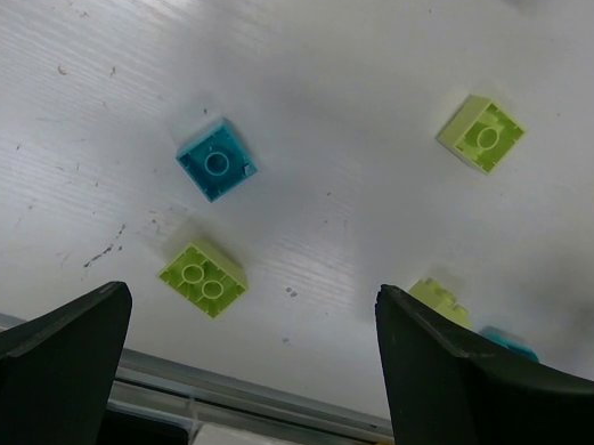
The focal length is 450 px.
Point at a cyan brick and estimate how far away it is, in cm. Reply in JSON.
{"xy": [217, 160], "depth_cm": 24.3}
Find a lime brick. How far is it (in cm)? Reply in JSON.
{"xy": [203, 276], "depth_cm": 27.1}
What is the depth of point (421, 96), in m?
0.258
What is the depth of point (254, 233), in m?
0.285
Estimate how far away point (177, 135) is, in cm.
25.3
